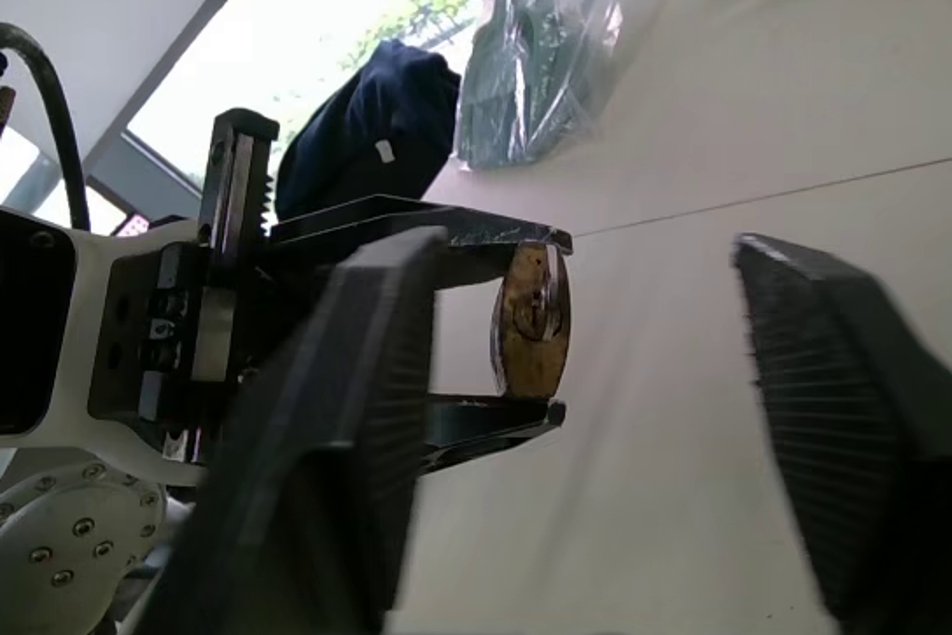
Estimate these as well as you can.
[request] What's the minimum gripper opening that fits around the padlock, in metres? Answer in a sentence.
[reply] The padlock is roughly 0.014 m across.
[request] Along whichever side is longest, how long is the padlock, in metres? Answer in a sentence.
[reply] The real-world length of the padlock comes to approximately 0.029 m.
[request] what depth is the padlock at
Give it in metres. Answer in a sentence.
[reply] In camera coordinates, the padlock has a depth of 0.127 m.
